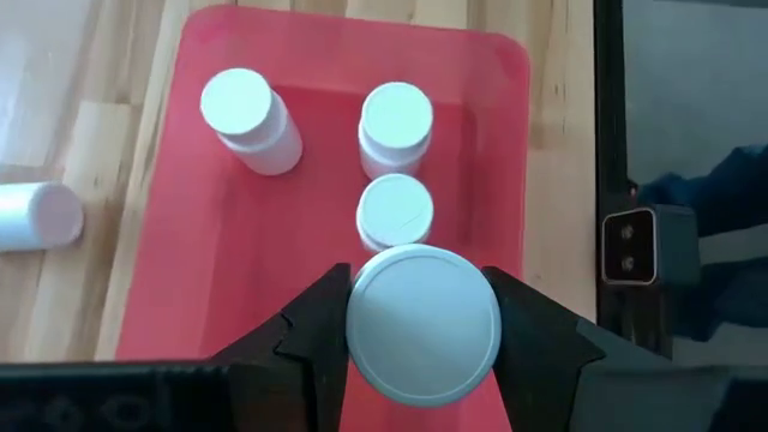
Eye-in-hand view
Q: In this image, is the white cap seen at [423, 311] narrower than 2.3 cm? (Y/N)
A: N
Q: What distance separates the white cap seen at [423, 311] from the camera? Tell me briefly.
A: 8.7 cm, roughly.
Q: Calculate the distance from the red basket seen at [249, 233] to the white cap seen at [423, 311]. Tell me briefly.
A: About 19.4 cm apart.
